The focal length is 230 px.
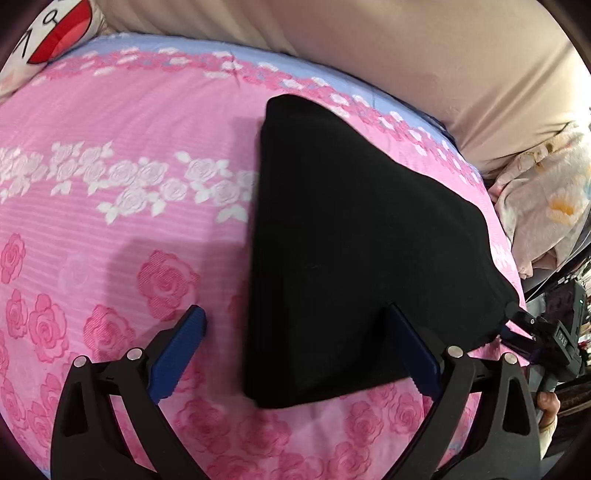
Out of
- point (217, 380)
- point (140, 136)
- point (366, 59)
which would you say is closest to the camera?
point (217, 380)

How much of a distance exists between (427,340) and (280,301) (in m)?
0.070

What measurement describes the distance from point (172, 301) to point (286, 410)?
3.25 inches

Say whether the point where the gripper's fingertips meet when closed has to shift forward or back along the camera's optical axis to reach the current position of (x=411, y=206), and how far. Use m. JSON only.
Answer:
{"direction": "forward", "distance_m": 0.029}

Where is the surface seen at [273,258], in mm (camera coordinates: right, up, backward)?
(-11, -9, -118)

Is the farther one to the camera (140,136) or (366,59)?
(366,59)

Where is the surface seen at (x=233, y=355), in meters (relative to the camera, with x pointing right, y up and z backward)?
(-0.031, -0.058, -0.102)

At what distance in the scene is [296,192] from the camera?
0.436 ft

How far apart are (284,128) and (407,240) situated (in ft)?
0.398

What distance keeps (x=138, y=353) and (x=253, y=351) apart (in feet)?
0.183

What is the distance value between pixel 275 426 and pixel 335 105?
1.269 feet

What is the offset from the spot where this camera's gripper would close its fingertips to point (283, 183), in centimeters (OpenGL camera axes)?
(-0.7, 7.0, -0.7)

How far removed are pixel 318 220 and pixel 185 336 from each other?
0.090m

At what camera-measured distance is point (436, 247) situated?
15.5cm

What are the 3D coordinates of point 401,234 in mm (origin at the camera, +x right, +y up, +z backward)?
(72, 4, -142)

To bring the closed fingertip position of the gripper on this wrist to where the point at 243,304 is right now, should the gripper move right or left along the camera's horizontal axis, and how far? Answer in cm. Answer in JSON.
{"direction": "left", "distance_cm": 2.7}

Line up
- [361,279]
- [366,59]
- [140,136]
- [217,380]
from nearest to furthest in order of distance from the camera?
[217,380]
[361,279]
[140,136]
[366,59]

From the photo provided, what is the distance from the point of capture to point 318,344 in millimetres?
103

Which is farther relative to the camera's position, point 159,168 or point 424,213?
point 424,213

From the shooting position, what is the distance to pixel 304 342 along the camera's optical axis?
0.332ft

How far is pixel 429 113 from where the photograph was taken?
0.459m

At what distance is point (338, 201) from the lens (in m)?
0.133

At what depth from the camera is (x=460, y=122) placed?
446 millimetres

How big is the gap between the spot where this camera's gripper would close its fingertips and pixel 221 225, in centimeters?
6.3

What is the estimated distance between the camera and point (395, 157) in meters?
0.299

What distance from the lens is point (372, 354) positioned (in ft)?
0.359
